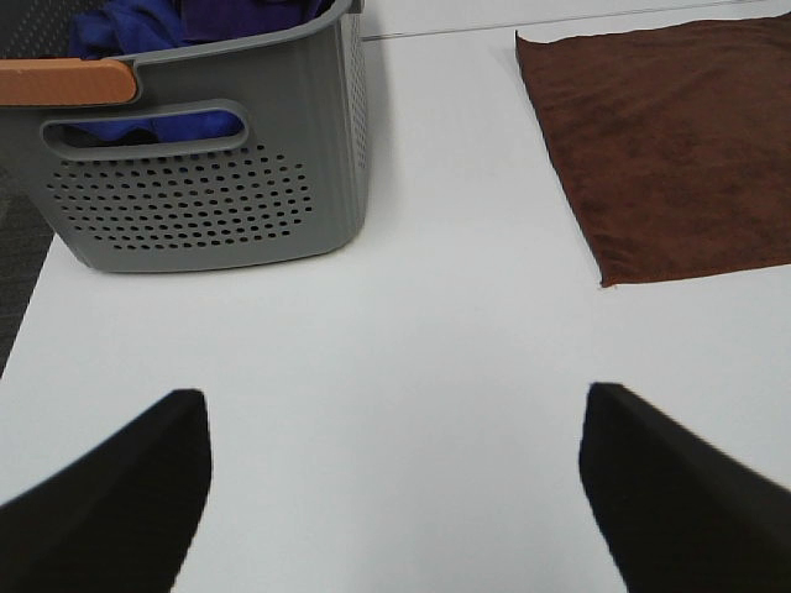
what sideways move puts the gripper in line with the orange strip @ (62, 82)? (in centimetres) 17.3 centimeters left to line up with the orange strip @ (62, 82).
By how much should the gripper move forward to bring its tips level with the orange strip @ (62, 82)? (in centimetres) Something like 24.4 centimeters.
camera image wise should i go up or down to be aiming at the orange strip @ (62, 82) In the picture, up.
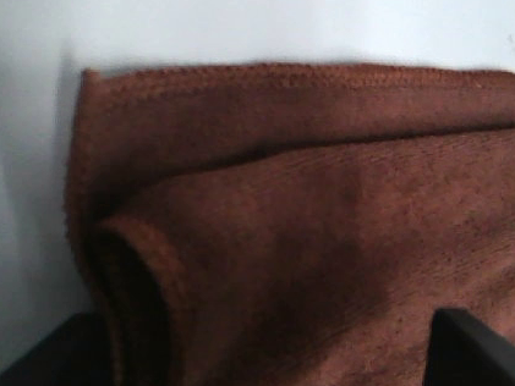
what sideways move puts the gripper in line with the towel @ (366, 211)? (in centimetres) 2.7 centimeters right to line up with the towel @ (366, 211).
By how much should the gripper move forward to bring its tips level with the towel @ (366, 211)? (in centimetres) Something like 4.3 centimeters.
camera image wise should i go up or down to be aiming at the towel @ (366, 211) In the picture, up.
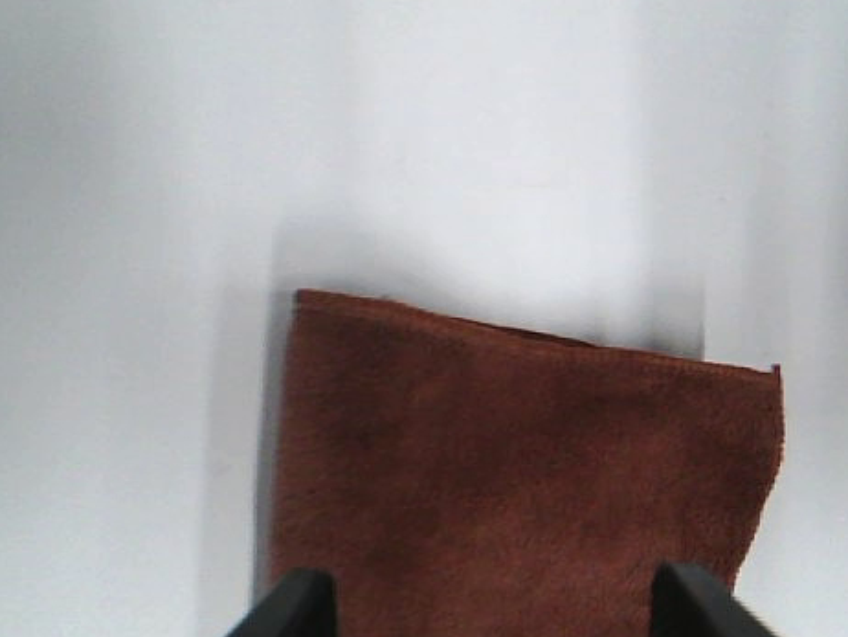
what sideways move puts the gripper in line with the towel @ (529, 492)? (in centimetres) 1.5 centimeters right to line up with the towel @ (529, 492).
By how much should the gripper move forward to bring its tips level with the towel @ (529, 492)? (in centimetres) Something like 14.5 centimeters.
